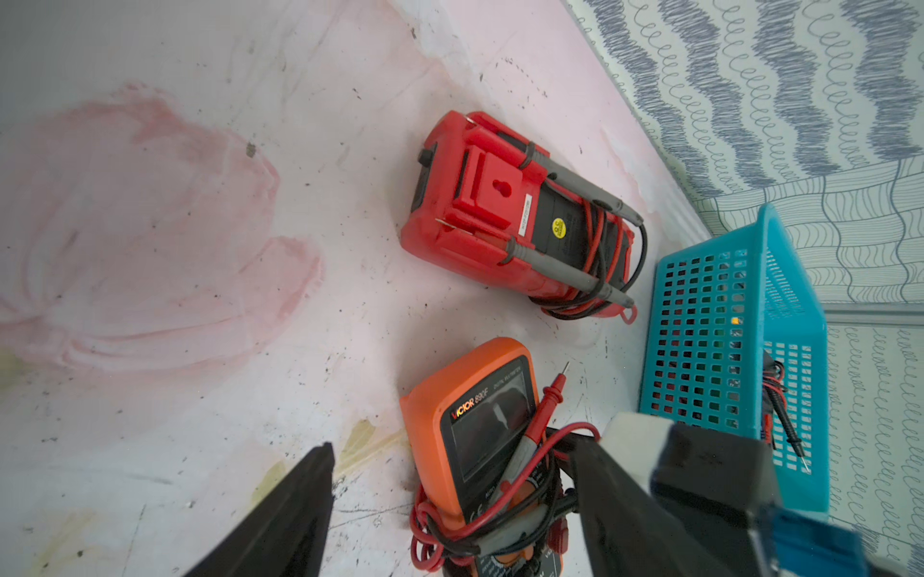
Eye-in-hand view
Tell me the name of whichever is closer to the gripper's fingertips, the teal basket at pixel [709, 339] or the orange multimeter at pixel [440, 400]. the orange multimeter
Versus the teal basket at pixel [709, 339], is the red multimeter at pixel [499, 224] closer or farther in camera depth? closer
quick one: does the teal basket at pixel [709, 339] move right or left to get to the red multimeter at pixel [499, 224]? left
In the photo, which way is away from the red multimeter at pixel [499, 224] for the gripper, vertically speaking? down
